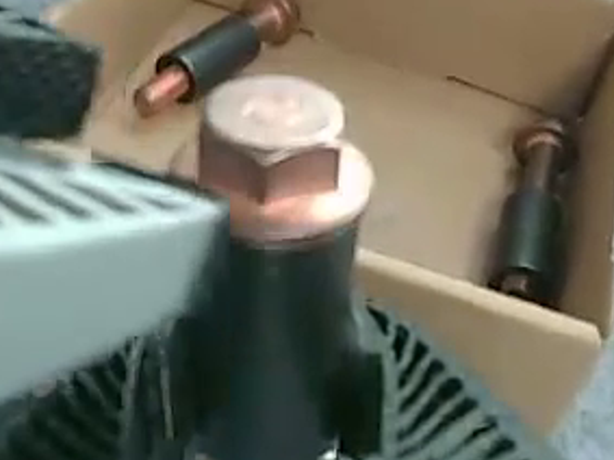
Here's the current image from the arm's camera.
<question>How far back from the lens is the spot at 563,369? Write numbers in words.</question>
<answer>twenty-two centimetres</answer>
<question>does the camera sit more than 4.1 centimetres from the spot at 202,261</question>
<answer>yes</answer>
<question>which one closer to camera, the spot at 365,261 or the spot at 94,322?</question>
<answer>the spot at 94,322</answer>
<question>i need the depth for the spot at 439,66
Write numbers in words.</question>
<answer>thirty-five centimetres</answer>
